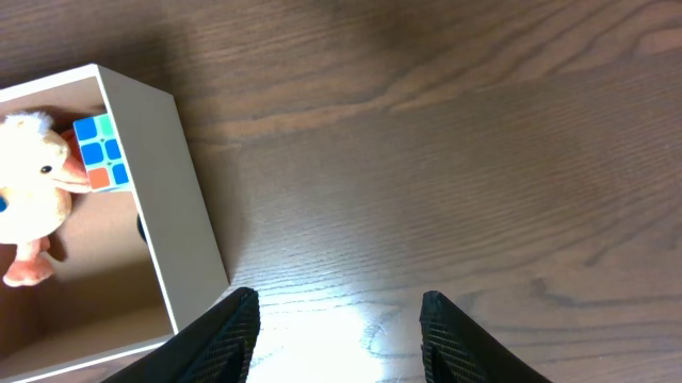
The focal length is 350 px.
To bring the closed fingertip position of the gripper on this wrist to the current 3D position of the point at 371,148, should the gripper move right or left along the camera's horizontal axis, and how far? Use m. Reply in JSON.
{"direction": "right", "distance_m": 0.031}

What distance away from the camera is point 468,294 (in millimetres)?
322

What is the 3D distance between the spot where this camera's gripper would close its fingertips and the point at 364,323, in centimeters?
24.9

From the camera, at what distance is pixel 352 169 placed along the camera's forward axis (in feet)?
1.036

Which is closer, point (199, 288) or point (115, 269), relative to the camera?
point (199, 288)

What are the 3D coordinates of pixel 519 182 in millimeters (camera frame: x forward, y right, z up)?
(314, 166, 7)

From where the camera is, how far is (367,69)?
1.016ft

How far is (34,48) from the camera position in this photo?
312mm

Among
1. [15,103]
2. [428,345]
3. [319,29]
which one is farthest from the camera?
[319,29]

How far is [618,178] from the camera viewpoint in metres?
0.312

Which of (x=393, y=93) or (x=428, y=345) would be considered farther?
(x=393, y=93)

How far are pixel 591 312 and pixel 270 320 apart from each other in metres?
0.302

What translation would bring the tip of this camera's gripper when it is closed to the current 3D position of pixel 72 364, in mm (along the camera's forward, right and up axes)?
(124, -169, -77)

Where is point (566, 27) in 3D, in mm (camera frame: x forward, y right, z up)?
(304, 203, 145)

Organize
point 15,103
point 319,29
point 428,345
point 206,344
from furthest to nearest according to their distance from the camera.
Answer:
1. point 319,29
2. point 15,103
3. point 428,345
4. point 206,344

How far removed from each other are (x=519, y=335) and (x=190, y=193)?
32.8 cm

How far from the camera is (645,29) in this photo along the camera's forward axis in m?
0.303

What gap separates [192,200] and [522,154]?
0.295 meters

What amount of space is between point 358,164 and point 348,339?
0.166 metres

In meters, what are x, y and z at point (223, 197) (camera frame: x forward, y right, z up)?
(0.319, -0.106, -0.007)

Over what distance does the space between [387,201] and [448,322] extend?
9.55 inches

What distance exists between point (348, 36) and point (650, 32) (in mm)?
266

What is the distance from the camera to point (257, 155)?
316mm

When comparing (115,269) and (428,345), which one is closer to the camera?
(428,345)

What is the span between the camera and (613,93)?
0.307m

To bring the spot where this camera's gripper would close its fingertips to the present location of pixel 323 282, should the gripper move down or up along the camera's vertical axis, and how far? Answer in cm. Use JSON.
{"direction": "down", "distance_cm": 5.2}

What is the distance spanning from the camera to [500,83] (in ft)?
1.012
